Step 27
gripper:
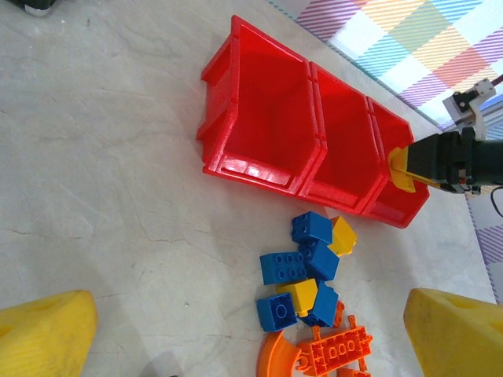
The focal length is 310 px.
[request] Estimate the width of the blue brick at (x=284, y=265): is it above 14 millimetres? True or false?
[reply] true
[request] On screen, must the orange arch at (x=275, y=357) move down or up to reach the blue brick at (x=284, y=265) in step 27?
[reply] up
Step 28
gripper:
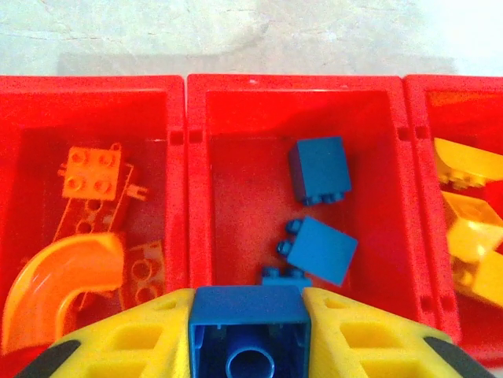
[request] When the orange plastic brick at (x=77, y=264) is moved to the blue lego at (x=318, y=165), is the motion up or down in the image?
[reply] up
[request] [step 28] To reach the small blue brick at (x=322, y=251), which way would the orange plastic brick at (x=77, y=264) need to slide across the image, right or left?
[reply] right
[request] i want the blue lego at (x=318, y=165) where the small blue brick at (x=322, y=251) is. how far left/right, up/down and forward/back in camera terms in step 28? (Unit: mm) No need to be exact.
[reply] 1 millimetre to the right, then 55 millimetres down, then 8 millimetres back
